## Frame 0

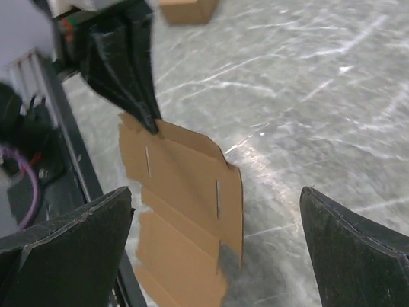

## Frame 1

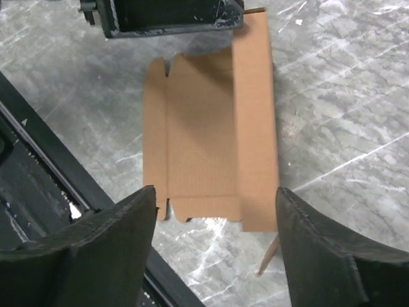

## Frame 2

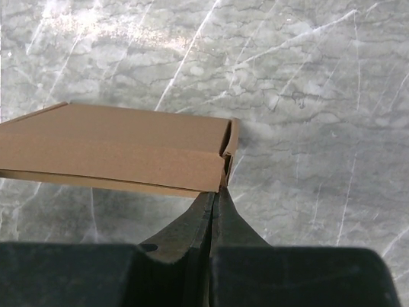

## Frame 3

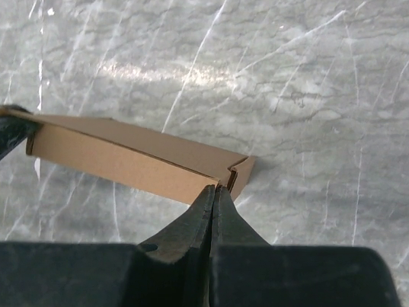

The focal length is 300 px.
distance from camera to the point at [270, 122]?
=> I'd estimate 0.234 metres.
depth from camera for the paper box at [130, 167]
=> 0.172 metres.
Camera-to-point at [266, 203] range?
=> About 0.241 metres from the camera.
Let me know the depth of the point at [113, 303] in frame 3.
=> I'd say 0.031 metres.
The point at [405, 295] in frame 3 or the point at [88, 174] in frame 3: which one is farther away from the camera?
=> That's the point at [88, 174] in frame 3.
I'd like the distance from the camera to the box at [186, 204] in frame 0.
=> Maybe 0.306 metres.
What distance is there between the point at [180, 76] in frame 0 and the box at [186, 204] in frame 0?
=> Roughly 0.309 metres.
